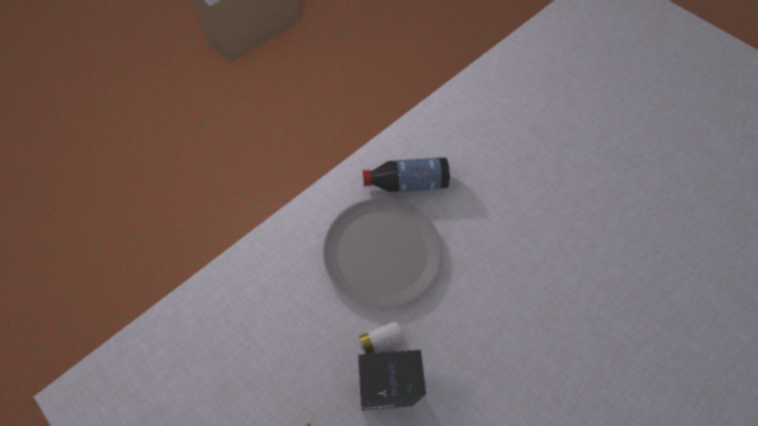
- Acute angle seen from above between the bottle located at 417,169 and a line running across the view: 6°
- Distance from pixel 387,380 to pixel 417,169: 37.9 centimeters
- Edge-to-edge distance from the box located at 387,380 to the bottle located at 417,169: 30.0 centimeters
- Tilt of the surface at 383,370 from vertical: 90°
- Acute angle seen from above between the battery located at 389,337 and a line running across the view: 21°
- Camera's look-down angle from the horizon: 62°
